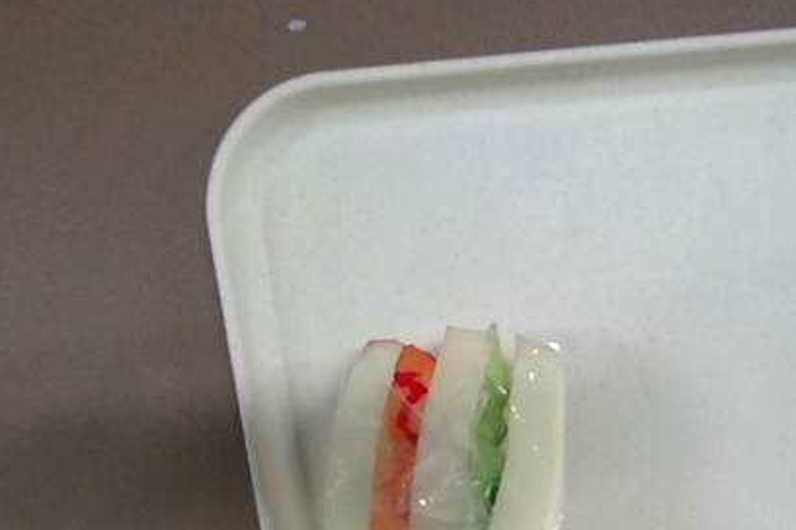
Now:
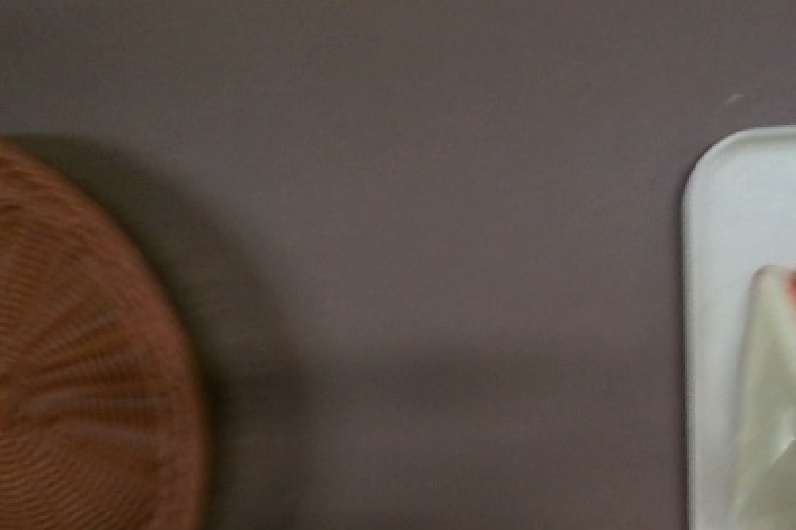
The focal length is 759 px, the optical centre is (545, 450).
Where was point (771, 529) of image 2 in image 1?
out of view
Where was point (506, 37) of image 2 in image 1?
out of view
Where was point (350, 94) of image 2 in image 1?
out of view
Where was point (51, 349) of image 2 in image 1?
out of view
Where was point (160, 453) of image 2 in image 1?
out of view
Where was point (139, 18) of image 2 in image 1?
out of view
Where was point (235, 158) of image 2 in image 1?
out of view
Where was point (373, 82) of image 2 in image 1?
out of view
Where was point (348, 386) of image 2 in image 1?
out of view
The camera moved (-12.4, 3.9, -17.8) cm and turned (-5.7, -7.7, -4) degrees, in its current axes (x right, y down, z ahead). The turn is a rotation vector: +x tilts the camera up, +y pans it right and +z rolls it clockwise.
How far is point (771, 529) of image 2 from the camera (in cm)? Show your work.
In image 1: out of view, so can't triangulate
Depth ≈ 41.7 cm
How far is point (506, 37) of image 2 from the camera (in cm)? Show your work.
In image 1: out of view, so can't triangulate
Depth ≈ 37.3 cm
